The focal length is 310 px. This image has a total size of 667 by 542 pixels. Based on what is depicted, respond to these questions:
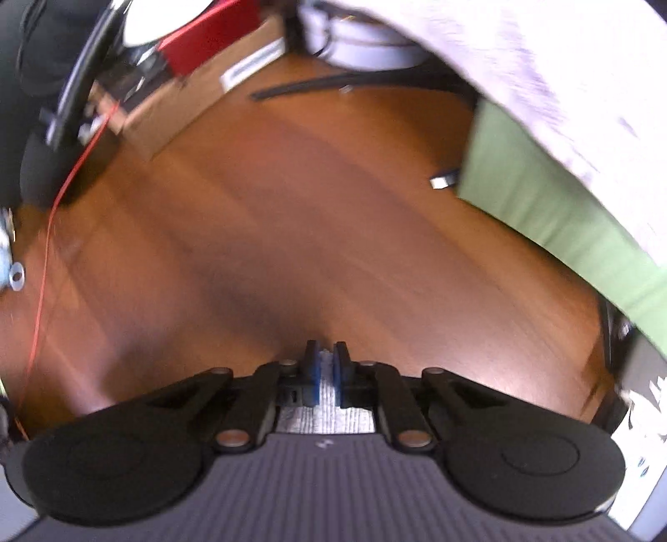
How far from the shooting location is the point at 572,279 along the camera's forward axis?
0.597ft

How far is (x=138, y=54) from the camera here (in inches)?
5.83

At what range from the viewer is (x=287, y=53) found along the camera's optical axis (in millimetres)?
233

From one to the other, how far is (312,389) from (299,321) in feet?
0.312

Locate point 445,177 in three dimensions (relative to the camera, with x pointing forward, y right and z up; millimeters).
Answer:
(199, 79, 70)

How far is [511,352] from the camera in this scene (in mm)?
177

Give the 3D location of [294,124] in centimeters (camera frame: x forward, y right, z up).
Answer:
(21.7, -2.7, 11.7)

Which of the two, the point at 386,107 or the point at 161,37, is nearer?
the point at 161,37

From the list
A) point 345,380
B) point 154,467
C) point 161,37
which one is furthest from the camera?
point 161,37

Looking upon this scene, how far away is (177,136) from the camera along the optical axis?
0.221 meters

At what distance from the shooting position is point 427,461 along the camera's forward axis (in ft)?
0.164

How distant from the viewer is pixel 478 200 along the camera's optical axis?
187 mm

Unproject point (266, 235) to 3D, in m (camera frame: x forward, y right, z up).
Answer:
(0.200, -0.042, 0.028)

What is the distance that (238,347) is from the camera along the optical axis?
185 millimetres

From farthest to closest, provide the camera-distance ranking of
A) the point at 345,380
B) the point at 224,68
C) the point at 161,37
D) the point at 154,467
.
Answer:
the point at 224,68 → the point at 161,37 → the point at 345,380 → the point at 154,467

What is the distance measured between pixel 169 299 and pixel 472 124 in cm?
26.1

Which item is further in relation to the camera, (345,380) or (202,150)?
(202,150)

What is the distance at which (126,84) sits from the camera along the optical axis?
0.558ft

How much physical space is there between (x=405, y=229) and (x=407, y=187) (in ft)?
0.102

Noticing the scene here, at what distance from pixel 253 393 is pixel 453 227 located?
169mm

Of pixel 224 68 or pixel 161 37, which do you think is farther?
pixel 224 68

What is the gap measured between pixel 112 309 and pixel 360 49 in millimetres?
277

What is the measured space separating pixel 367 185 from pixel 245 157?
9.1 centimetres
